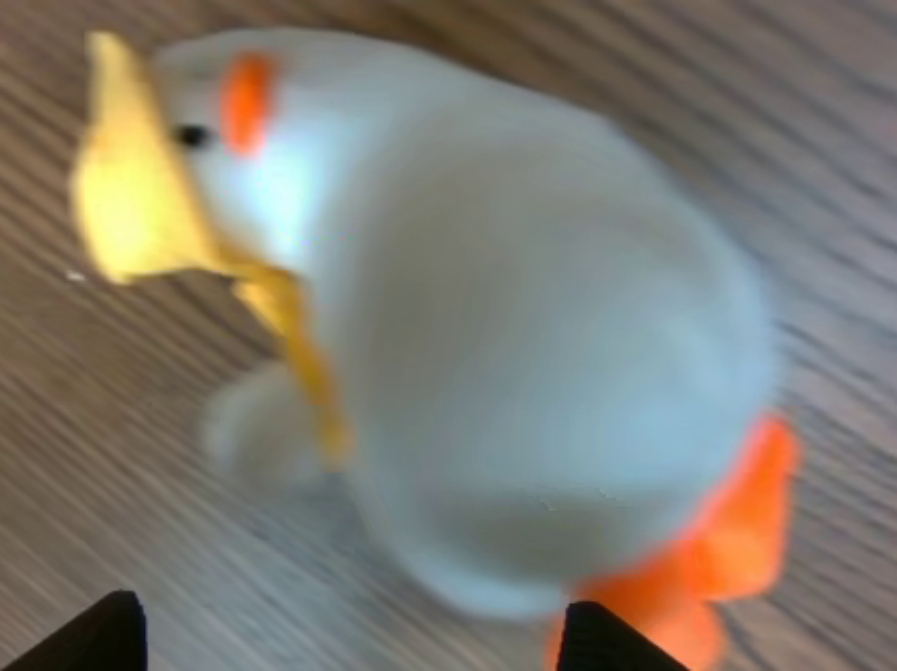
[request] To have my jaws aim straight at the white plush toy, which way in my camera view: up or down?
A: down B: up
[reply] B
[request] left shift needed to align gripper with the white plush toy?
A: No B: Yes
[reply] A
[request] How far forward, along the gripper's axis, is the white plush toy from the tips of the jaws?
A: 4.7cm B: 8.6cm C: 15.8cm D: 2.5cm
[reply] D
